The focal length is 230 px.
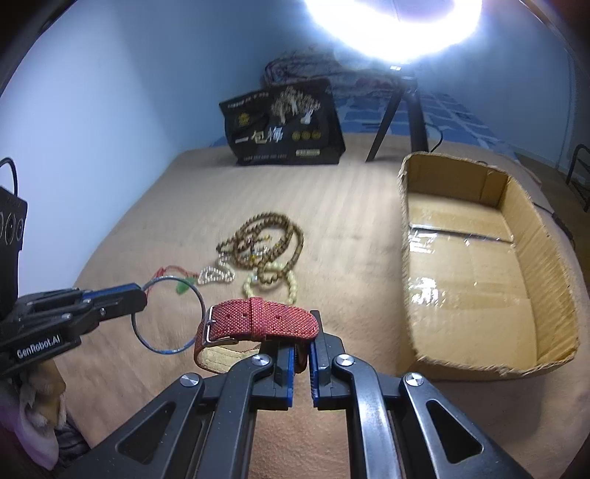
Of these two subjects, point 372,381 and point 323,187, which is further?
point 323,187

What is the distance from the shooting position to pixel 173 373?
0.618 feet

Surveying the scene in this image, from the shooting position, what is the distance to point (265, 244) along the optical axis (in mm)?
283

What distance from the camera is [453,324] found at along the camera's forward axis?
157mm

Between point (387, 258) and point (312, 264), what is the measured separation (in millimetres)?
81

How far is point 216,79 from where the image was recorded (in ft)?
2.131

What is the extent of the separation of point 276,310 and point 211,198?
360mm

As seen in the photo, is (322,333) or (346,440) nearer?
(322,333)

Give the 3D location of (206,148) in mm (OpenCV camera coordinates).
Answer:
(-279, -332, 606)

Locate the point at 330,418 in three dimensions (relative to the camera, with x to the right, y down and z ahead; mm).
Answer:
(26, 126, 141)

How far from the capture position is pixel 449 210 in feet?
0.806

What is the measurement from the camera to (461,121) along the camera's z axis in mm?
548

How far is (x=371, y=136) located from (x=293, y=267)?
387mm

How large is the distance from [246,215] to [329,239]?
138 millimetres

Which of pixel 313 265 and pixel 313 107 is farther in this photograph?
pixel 313 107

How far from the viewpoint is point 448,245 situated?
21.4 centimetres

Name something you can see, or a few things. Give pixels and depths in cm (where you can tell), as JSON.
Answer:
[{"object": "open cardboard box", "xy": [479, 265], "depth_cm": 18.8}, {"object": "red woven watch strap", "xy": [258, 322], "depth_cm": 8.4}, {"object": "thin blue bangle", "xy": [168, 317]}]

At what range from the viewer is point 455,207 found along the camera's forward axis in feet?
0.815
